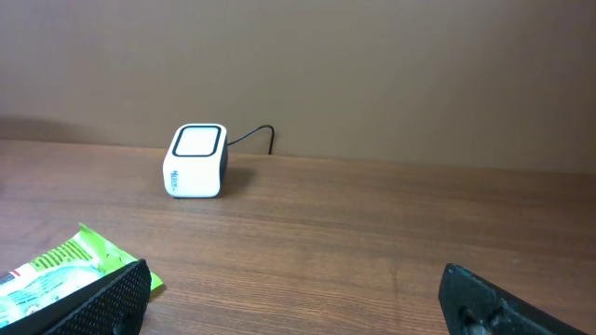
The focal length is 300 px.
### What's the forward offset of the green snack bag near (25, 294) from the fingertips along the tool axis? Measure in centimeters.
11.2

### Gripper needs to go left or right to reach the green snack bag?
left

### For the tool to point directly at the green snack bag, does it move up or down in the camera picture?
down

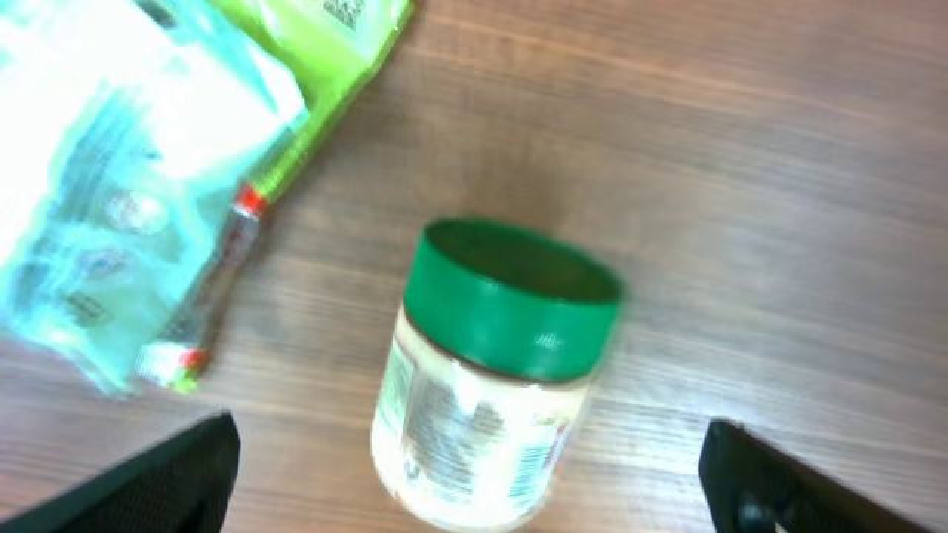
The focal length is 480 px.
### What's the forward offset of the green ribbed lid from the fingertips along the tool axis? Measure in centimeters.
3.6

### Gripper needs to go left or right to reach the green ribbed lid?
right

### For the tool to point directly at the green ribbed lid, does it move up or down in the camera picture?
up

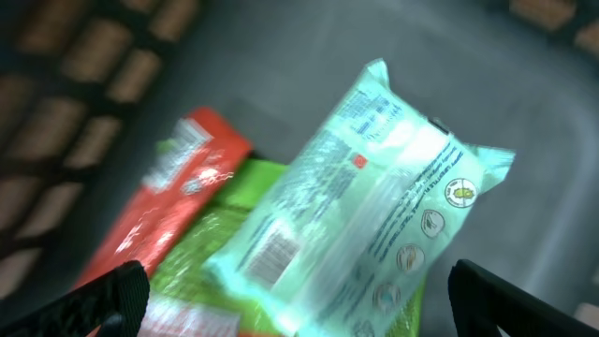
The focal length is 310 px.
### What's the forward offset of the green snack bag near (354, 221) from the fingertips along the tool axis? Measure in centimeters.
3.9

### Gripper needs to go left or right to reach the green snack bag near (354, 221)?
right

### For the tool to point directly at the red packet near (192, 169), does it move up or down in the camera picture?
up

